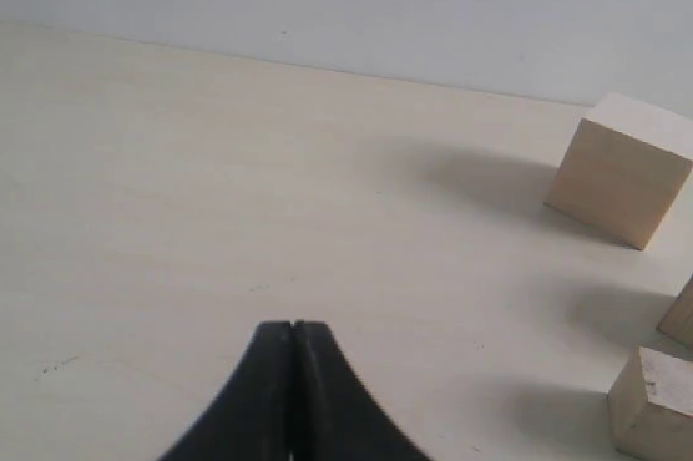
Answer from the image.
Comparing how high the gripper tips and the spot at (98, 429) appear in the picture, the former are higher.
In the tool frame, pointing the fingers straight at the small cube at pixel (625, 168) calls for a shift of 23.8 cm to the right and 6.0 cm down.
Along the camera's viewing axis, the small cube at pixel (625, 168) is 44.5 cm out.
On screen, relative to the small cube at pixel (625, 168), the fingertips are lower.
